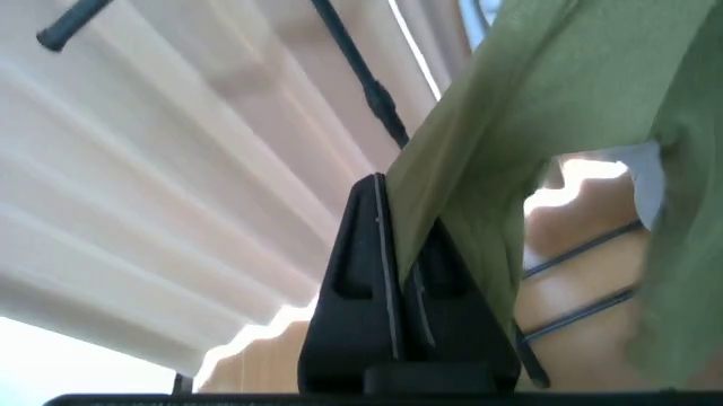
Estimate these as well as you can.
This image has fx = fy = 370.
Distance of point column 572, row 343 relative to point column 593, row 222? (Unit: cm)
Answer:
I'd say 36.8 cm.
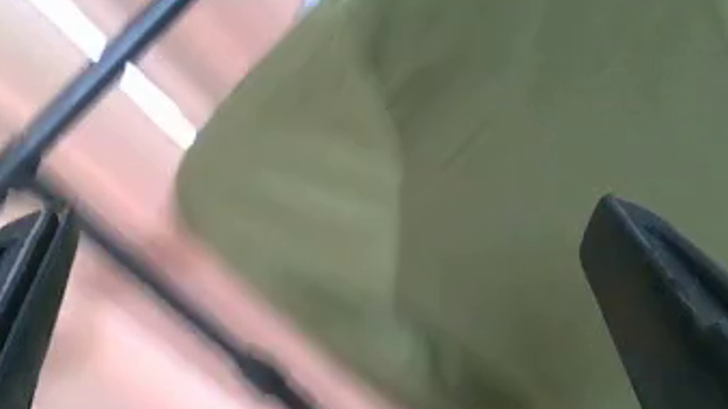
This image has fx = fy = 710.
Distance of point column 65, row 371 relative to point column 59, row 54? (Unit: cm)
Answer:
I'd say 41.0 cm.
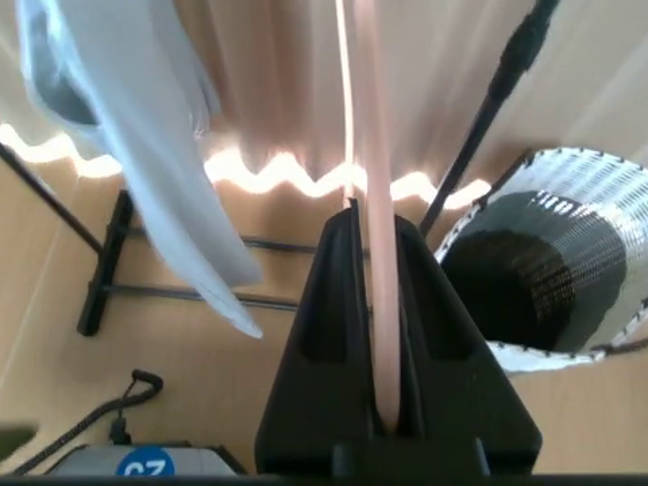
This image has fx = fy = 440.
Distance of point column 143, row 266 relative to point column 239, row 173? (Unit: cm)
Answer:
I'd say 34.9 cm.
